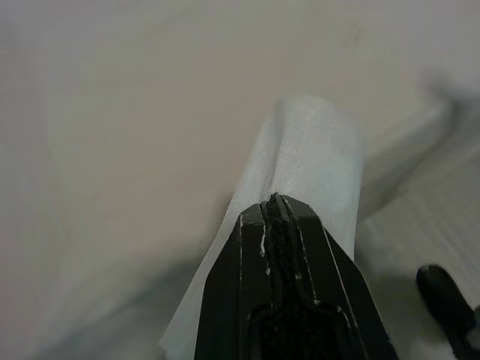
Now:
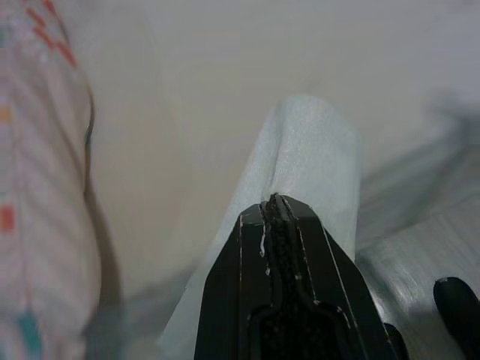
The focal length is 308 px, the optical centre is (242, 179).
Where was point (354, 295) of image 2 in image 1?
on the gripper
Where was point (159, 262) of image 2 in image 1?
[29, 327]
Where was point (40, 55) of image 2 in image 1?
out of view
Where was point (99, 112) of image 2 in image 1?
out of view
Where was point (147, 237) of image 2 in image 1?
[16, 301]
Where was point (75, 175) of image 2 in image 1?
out of view
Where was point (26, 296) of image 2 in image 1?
out of view
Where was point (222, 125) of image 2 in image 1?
[99, 173]
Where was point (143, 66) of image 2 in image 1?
[17, 101]
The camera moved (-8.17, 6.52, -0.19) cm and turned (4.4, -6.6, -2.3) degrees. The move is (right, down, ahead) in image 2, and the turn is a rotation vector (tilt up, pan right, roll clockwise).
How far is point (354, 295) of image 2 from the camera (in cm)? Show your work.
Same point in image 1: it moves with the camera, so can't triangulate
Depth by eye ≈ 6.2 cm
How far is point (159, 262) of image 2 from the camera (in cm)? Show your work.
Same point in image 1: (29, 327)
Lens distortion: small
Corrected for the turn = (29, 327) rotated by (-4.4, 6.6, 2.3) degrees = (65, 338)
Disparity in x = 65 - 159 = -94 px
Pixels from centre = 65 - 242 = -177 px
Depth = (focal length × move right - pixels from centre × move ahead) / disparity = (308 × (-8.17) - (-177) × (-0.19)) / (-94) = (-2516.36 - 33.63) / (-94) = -2549.99 / (-94) = 27.1 cm
